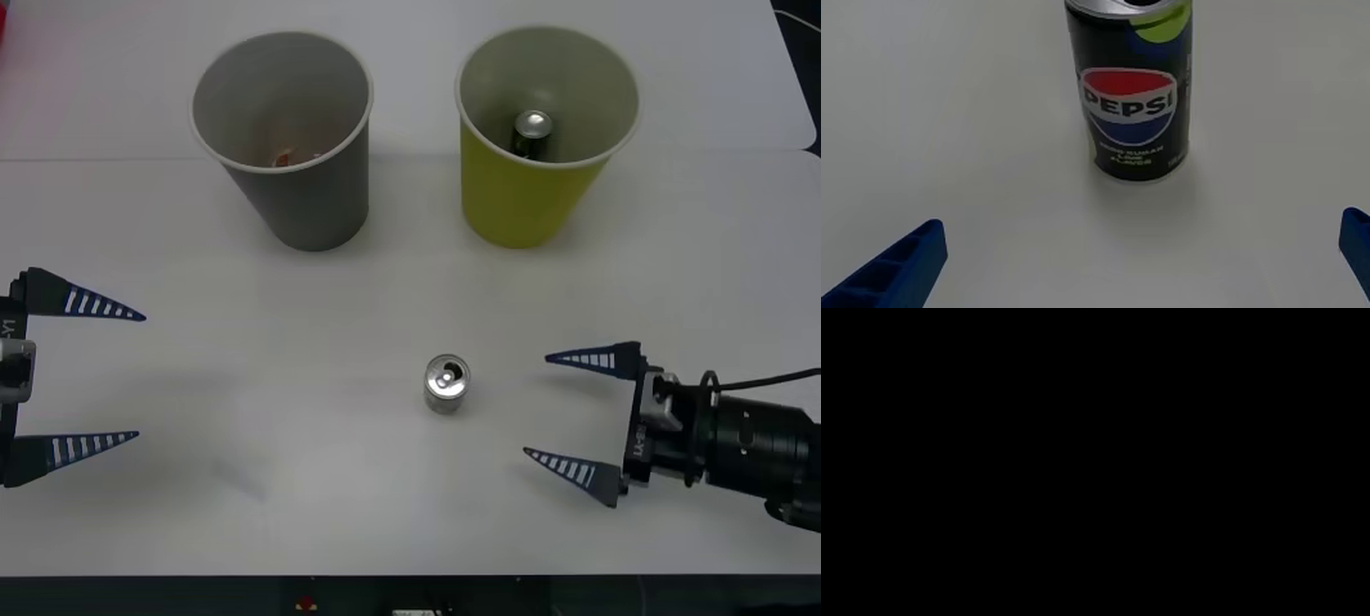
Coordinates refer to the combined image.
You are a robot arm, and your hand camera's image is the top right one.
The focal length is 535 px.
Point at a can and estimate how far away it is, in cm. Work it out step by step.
Location: (1128, 62)
Edge pixels: (1074, 64), (1192, 64)
Size in pixels = 1192 - 1074 = 118 px
Real size: about 5.0 cm
Distance = focal length * real size / size in pixels = 535 * 5.0 / 118 = 22.7 cm
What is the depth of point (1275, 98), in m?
0.30
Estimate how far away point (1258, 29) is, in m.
0.35
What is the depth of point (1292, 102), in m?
0.30
